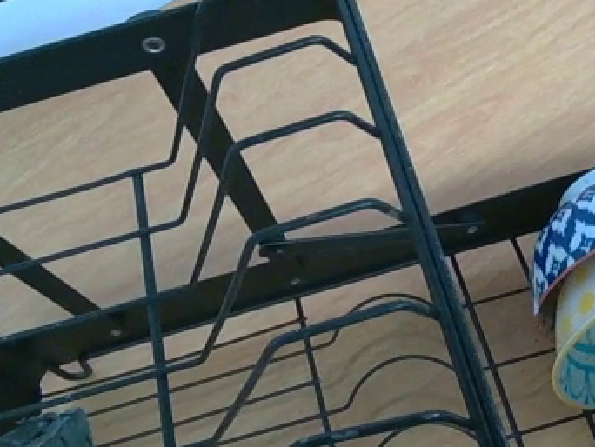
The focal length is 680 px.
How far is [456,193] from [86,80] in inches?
10.58

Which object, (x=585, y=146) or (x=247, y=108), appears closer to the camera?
(x=585, y=146)

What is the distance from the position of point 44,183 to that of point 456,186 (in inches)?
10.91

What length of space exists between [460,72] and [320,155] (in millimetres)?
112

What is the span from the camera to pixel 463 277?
379mm

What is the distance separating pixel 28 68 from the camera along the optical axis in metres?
0.195

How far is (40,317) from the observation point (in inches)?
17.17

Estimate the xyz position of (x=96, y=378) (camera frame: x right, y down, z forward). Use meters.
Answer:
(-0.113, 0.088, 0.405)

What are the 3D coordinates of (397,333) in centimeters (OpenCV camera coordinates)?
(5.7, 6.1, 38.0)

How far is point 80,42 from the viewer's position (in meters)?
0.188

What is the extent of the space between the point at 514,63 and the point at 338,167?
0.141 meters

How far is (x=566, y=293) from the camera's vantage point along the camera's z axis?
29.1 centimetres

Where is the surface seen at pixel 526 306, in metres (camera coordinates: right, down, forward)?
(0.129, 0.047, 0.371)

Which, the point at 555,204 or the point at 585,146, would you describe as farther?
the point at 585,146

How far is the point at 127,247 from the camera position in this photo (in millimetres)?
445

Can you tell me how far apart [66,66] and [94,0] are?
358 millimetres

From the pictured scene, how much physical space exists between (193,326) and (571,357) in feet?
0.661

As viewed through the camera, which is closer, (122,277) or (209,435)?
(209,435)

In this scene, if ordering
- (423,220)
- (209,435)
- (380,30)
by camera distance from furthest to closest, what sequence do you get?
(380,30) → (209,435) → (423,220)

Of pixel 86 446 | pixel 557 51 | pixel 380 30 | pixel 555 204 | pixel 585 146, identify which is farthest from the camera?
pixel 380 30

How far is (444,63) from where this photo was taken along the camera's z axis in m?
0.460

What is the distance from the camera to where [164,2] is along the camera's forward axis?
548 mm

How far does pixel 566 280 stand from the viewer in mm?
294
